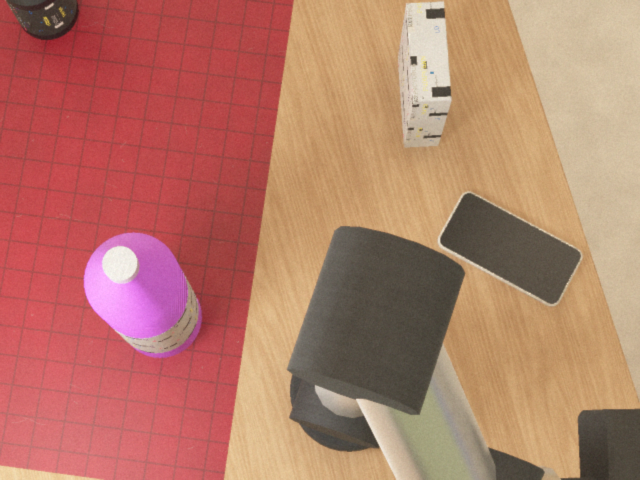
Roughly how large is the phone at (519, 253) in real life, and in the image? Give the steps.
Actual span ≈ 14.6 cm
Edge pixels: (450, 216), (569, 280)
Span in the image = sqrt((569 - 450)^2 + (280 - 216)^2) = 135 px
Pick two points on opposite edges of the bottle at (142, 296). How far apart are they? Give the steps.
Actual span ≈ 8.4 cm
Edge pixels: (112, 327), (177, 262)
Span in the image = sqrt((177 - 112)^2 + (327 - 262)^2) = 92 px
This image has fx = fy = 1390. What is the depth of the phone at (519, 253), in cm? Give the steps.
Distance = focal length * actual span / span in the image = 1390 * 14.6 / 135 = 150.3 cm
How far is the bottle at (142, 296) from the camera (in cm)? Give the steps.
Distance = focal length * actual span / span in the image = 1390 * 8.4 / 92 = 126.9 cm
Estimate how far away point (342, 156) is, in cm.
154.2
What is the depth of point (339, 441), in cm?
144.3
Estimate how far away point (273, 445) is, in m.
1.477
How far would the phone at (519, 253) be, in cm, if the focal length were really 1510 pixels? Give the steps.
Distance = focal length * actual span / span in the image = 1510 * 14.6 / 135 = 163.3 cm
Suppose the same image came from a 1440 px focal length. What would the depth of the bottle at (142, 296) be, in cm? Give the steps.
Distance = focal length * actual span / span in the image = 1440 * 8.4 / 92 = 131.5 cm
